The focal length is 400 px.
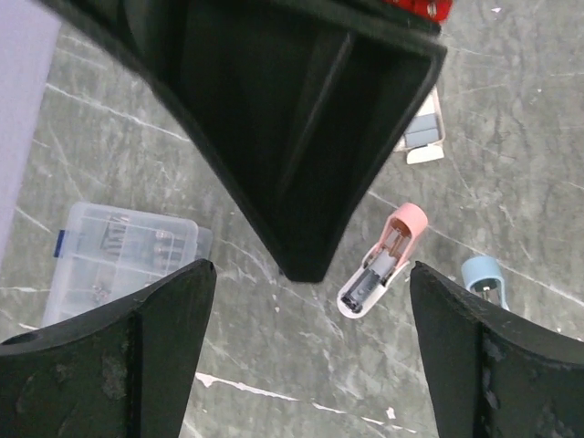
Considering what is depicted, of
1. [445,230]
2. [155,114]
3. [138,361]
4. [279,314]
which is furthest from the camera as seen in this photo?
[155,114]

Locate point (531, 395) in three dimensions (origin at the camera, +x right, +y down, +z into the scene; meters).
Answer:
(0.037, 0.028, 0.058)

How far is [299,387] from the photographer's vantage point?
0.322 meters

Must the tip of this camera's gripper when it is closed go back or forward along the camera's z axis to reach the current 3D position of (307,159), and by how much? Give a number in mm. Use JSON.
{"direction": "back", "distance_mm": 44}

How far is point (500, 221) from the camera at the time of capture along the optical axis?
0.284 m

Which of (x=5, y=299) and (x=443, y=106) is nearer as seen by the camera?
(x=443, y=106)

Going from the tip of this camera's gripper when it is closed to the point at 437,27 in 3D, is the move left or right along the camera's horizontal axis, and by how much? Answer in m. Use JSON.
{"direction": "right", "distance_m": 0.026}

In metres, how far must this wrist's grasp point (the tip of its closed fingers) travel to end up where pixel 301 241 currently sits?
0.032

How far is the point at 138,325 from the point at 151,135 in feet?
1.199

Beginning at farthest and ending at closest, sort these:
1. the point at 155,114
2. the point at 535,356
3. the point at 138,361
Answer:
the point at 155,114
the point at 138,361
the point at 535,356

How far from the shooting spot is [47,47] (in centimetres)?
49.8

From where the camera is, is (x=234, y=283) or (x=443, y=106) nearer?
(x=443, y=106)

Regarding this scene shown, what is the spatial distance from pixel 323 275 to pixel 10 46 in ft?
1.674

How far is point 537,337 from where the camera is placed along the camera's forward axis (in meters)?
0.074

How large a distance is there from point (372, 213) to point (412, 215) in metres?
0.079

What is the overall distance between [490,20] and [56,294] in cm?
45.1

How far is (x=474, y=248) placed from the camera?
28.8 centimetres

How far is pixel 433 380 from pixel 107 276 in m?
0.324

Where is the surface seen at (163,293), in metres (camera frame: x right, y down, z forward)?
(-0.034, 0.020, 0.109)

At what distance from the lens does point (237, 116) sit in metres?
0.096

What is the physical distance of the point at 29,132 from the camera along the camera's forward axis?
488 millimetres

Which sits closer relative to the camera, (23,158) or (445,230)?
(445,230)

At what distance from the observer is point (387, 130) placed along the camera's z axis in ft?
0.326

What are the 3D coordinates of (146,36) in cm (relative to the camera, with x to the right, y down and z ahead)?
(-2.7, -3.4, 7.6)

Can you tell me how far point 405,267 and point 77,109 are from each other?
1.328 ft

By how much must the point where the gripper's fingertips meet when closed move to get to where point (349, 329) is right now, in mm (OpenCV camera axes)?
(40, 71, 165)

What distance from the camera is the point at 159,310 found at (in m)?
0.103
